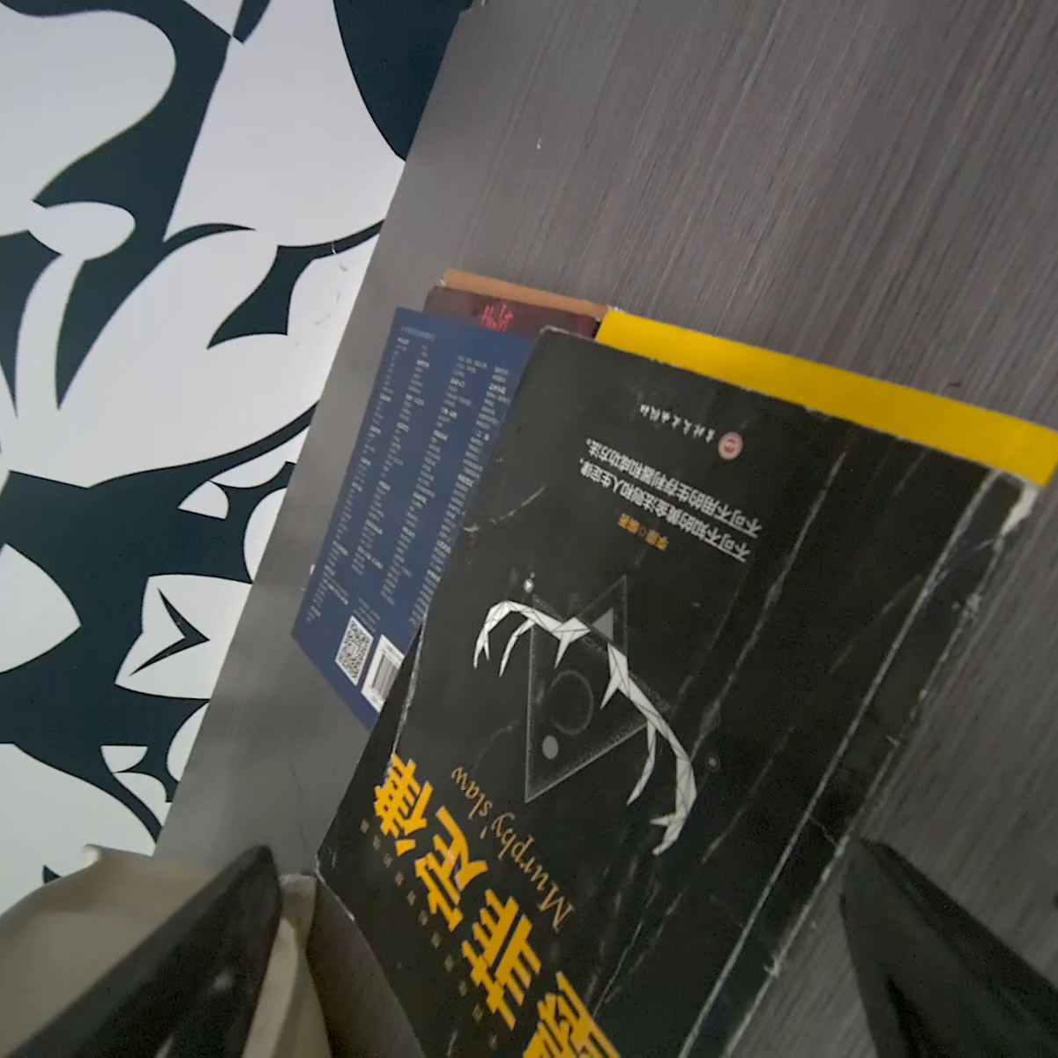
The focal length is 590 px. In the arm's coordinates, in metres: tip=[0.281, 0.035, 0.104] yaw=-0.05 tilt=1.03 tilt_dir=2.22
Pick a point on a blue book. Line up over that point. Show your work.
Blue book: pixel (411, 513)
Spot straight below the gripper: (749, 827)
Error right in the picture ≈ -0.181 m
Error up in the picture ≈ 0.104 m
Picture right, in the arm's axes = (cos(yaw), sin(yaw)) = (cos(-0.05), sin(-0.05)) = (0.999, -0.050)
Picture up, in the arm's axes = (-sin(yaw), cos(yaw)) = (0.050, 0.999)
Move = error right * picture right + error up * picture up = -0.181 * (0.999, -0.050) + 0.104 * (0.050, 0.999) = (-0.176, 0.113) m
New position = tip + move = (0.281, 0.035) + (-0.176, 0.113) = (0.105, 0.148) m
Length of the move = sqrt((-0.176)^2 + 0.113^2) = 0.209 m
Lined up before moving (within 0.02 m)? 0.209 >= 0.02, so no
